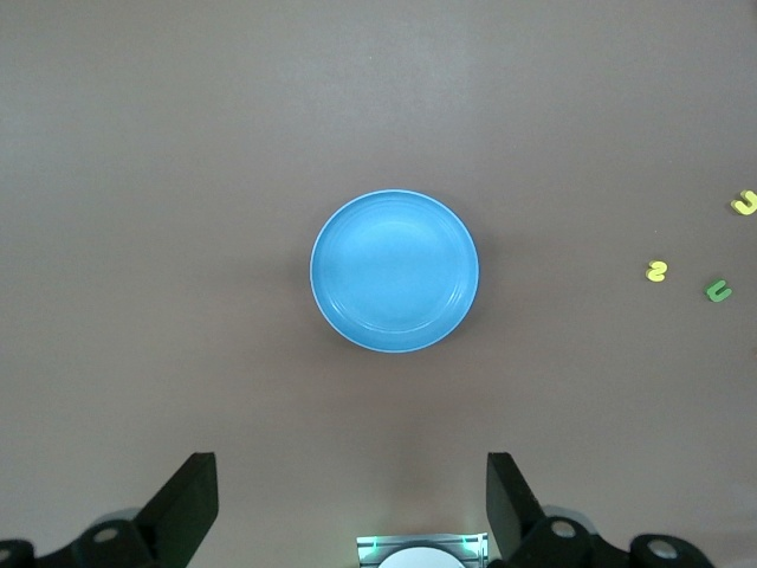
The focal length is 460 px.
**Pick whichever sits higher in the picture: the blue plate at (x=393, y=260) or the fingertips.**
In the picture, the blue plate at (x=393, y=260) appears higher than the fingertips.

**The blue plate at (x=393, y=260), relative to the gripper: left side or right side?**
Looks like right.

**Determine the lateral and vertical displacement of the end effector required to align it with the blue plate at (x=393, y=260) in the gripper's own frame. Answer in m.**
Move 0.023 m to the right and 0.062 m up.

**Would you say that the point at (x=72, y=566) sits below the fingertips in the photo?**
Yes.

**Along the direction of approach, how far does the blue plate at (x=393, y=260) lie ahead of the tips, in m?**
Looks like 0.394 m.

